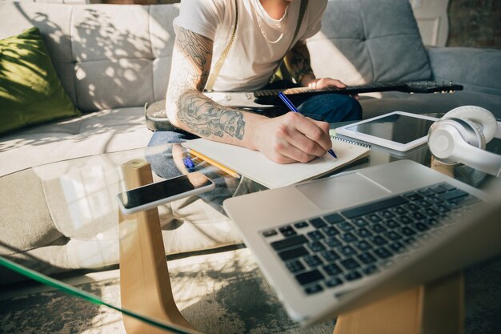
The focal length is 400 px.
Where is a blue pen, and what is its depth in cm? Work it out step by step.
Location: (296, 110)
Edge pixels: (279, 92), (336, 158)
Size in pixels = √((336 − 279)² + (158 − 92)²) = 87 px
Physical size ≈ 15.5 cm
Depth = focal length × physical size / size in pixels = 400 × 15.5 / 87 = 71.3 cm
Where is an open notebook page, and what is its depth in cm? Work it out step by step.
Location: (272, 169)
Edge pixels: (182, 145), (366, 154)
Size in pixels = √((366 − 182)² + (154 − 145)²) = 184 px
Physical size ≈ 28.3 cm
Depth = focal length × physical size / size in pixels = 400 × 28.3 / 184 = 61.5 cm
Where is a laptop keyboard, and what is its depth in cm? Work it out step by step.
Location: (364, 235)
Edge pixels: (284, 263), (478, 199)
Size in pixels = √((478 − 284)² + (263 − 199)²) = 204 px
Physical size ≈ 21.7 cm
Depth = focal length × physical size / size in pixels = 400 × 21.7 / 204 = 42.5 cm
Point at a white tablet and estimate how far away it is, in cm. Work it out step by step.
Location: (391, 130)
Edge pixels: (336, 131), (429, 128)
Size in pixels = √((429 − 336)² + (131 − 128)²) = 93 px
Physical size ≈ 17.6 cm
Depth = focal length × physical size / size in pixels = 400 × 17.6 / 93 = 75.7 cm
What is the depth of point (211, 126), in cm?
76.4
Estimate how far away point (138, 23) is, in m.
1.465
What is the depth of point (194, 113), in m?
0.816
